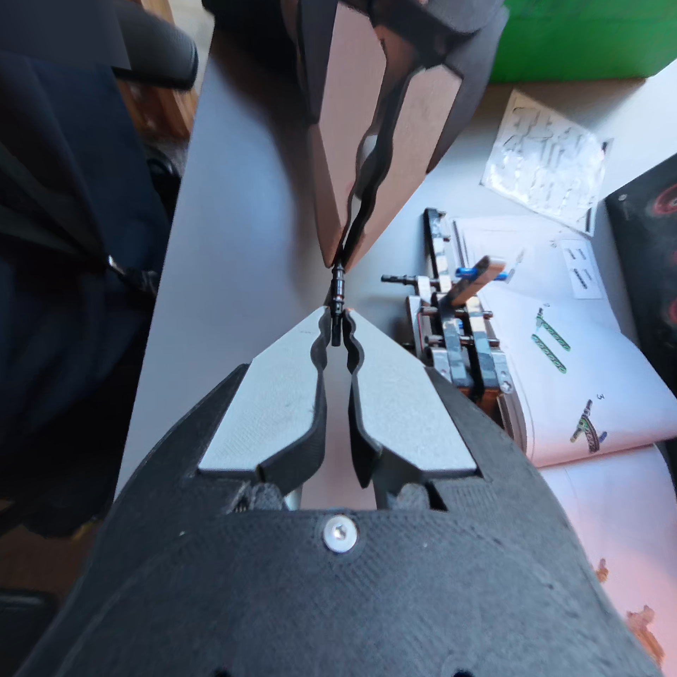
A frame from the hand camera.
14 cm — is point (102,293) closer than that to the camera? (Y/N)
N
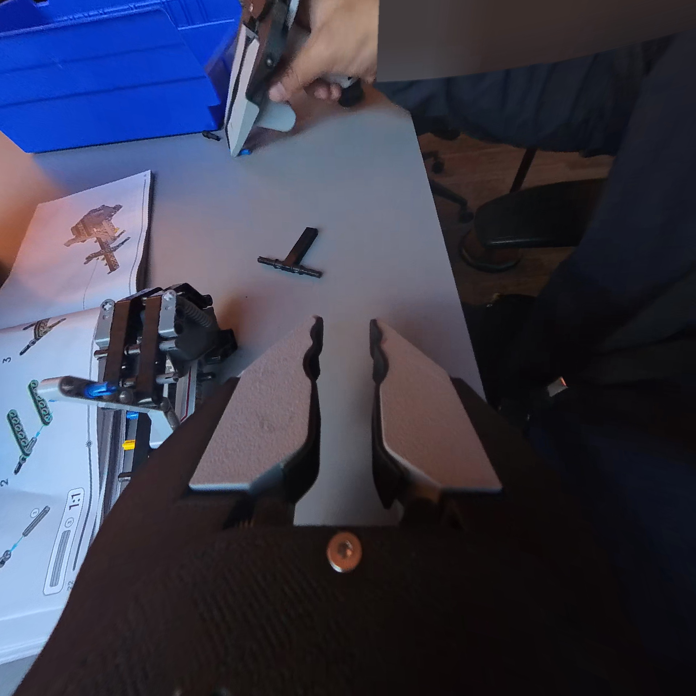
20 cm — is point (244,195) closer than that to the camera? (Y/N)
N
